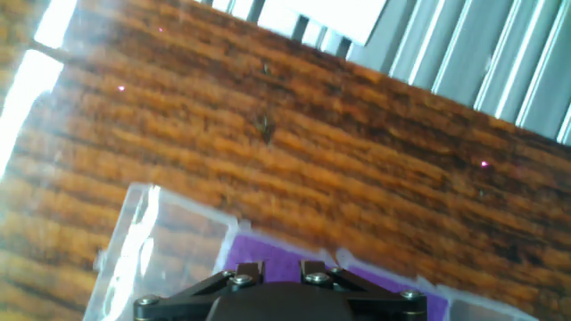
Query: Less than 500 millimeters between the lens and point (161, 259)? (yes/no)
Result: yes
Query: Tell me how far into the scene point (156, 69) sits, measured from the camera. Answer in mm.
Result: 331 millimeters
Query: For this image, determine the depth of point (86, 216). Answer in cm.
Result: 33.2 centimeters
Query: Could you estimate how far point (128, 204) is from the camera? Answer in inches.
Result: 12.8 inches
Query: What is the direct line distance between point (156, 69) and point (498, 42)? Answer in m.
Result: 0.287 meters
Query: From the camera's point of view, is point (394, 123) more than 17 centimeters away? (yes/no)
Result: yes
